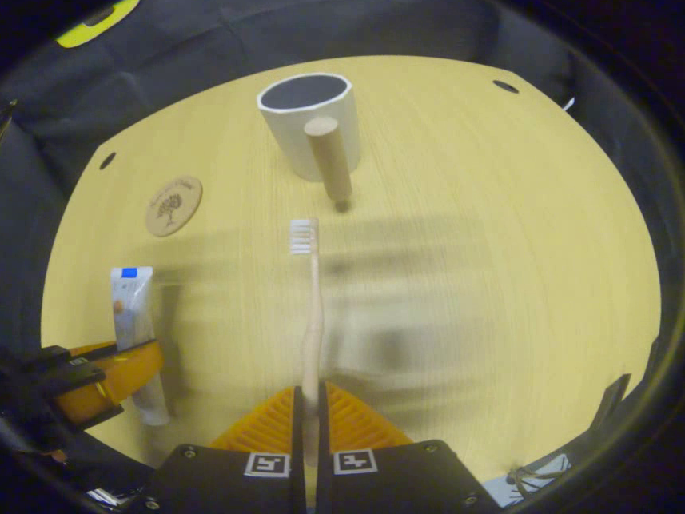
- camera-to-point at [115, 249] minus camera-to-point at [382, 320]?
(1) 57 millimetres (2) 39 millimetres (3) 82 millimetres
- 1
- camera-to-point at [135, 223] minus camera-to-point at [145, 418]?
(1) 216 millimetres (2) 123 millimetres
- 2
- Does the point at [439, 153] fall at a range of less than 440 millimetres from the camera?
(1) Yes (2) No
- 1
- How far into the scene is the point at [379, 217], counting from the camera?
(1) 221 millimetres (2) 453 millimetres
- 1
- what is distance of the point at [359, 310] to the camera
(1) 355 millimetres (2) 57 millimetres (3) 193 millimetres (4) 105 millimetres
- 3
